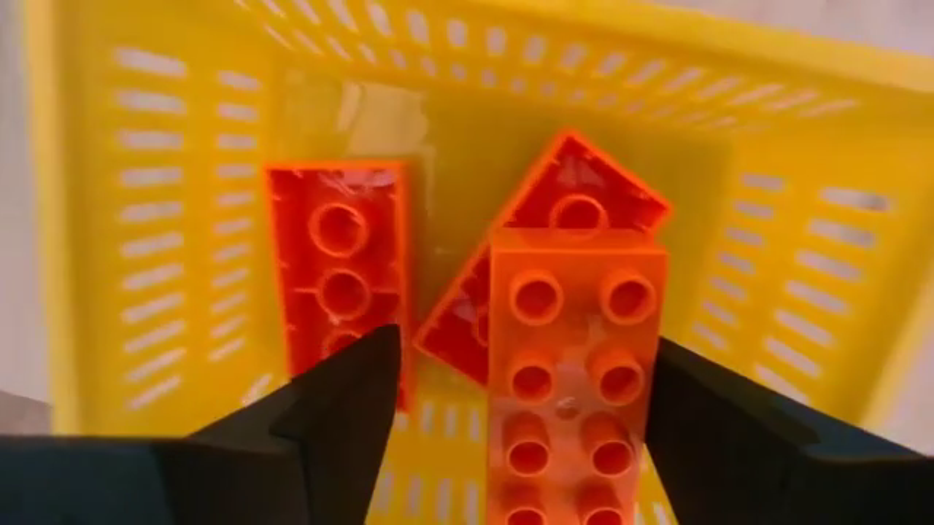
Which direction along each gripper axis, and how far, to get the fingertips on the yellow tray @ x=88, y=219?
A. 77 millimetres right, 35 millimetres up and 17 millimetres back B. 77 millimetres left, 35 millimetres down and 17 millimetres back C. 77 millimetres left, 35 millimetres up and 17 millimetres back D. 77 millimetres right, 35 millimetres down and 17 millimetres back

C

